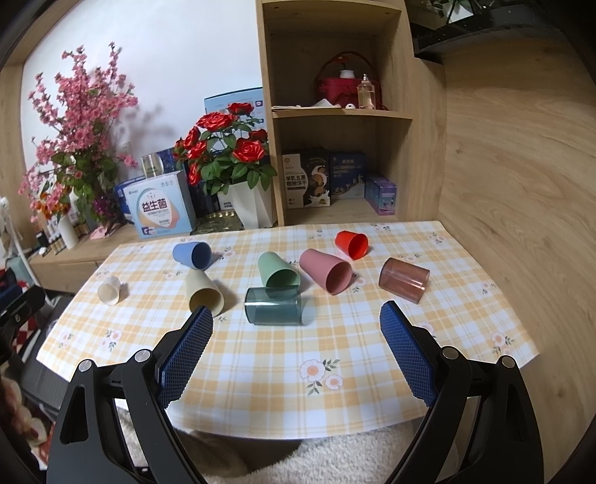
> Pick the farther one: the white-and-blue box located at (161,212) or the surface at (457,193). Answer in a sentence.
Of the white-and-blue box located at (161,212) and the surface at (457,193), the one sitting further away is the white-and-blue box located at (161,212).
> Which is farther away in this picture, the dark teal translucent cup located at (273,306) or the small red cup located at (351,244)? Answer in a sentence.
Checking the dark teal translucent cup located at (273,306) against the small red cup located at (351,244), the farther from the camera turns out to be the small red cup.
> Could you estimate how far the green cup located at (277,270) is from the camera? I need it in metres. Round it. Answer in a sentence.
The camera depth at the green cup located at (277,270) is 0.42 m.
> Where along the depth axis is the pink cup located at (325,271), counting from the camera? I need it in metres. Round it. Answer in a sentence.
Along the camera's viewing axis, the pink cup located at (325,271) is 0.42 m out.
